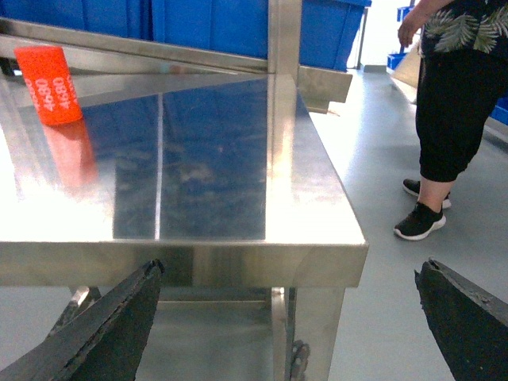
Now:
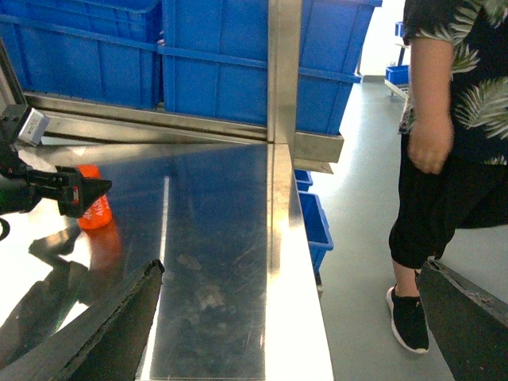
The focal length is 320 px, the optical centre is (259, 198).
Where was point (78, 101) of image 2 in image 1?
[56, 27]
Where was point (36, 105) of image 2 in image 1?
[7, 31]
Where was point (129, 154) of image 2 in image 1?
[113, 81]
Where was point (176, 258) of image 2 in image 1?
[154, 144]
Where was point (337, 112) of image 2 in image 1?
[345, 43]
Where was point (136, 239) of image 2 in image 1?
[109, 131]
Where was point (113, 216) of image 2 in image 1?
[83, 116]
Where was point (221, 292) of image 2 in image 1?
[210, 168]
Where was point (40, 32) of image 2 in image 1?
out of view
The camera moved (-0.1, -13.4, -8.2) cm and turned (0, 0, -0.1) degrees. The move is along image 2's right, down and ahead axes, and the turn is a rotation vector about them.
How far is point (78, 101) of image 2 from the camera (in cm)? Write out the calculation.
Match in image 1: (56, 27)
Lens distortion: small
Without the rotation = (56, 27) rotated by (0, 0, 0.1) degrees = (56, 27)
Parallax in y = 27 - 101 = -74 px
Pixels from centre = 27 - 198 = -171 px
Depth = (focal length · move down - pixels from centre · move ahead) / parallax = (320 · (-13.4) - (-171) · (-8.2)) / (-74) = (-4288 - 1402.2) / (-74) = -5690.2 / (-74) = 76.9 cm
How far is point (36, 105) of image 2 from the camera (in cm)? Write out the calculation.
Match in image 1: (7, 31)
Lens distortion: small
Without the rotation = (7, 31) rotated by (0, 0, 0.1) degrees = (7, 31)
Parallax in y = 31 - 105 = -74 px
Pixels from centre = 31 - 198 = -167 px
Depth = (focal length · move down - pixels from centre · move ahead) / parallax = (320 · (-13.4) - (-167) · (-8.2)) / (-74) = (-4288 - 1369.4) / (-74) = -5657.4 / (-74) = 76.5 cm
